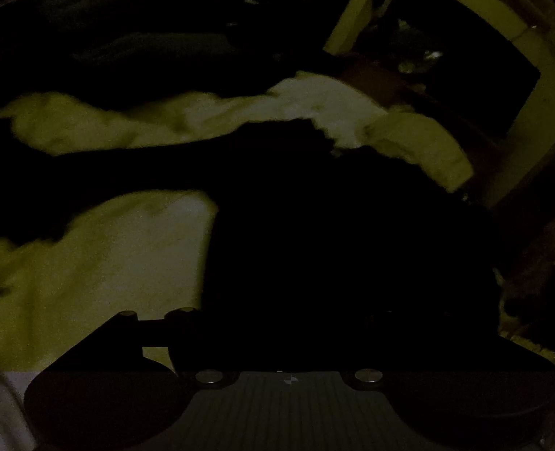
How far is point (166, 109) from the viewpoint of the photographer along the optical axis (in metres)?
0.342

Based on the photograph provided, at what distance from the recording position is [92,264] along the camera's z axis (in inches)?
7.13

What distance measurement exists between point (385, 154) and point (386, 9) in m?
1.310

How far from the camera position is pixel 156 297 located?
196 millimetres

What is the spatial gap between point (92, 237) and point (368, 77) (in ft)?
4.840

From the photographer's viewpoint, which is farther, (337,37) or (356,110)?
(337,37)

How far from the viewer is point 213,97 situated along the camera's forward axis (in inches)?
15.22

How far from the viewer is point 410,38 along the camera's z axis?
1068 mm

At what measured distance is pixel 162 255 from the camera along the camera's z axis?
21.8 centimetres

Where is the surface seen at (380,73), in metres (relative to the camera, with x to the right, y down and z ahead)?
(0.546, -0.821, 1.200)

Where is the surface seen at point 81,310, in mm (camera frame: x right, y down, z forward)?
(-151, 64, 158)

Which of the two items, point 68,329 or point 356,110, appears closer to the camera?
point 68,329

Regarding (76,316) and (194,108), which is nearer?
(76,316)

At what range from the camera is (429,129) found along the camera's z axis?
52.0 centimetres

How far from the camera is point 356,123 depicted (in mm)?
522

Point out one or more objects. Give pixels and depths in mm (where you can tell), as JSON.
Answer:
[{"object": "large black garment", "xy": [333, 221]}, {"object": "pale sheet", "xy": [108, 268], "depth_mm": 187}]

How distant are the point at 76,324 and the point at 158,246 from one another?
0.102 m

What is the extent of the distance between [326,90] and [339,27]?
99.7cm
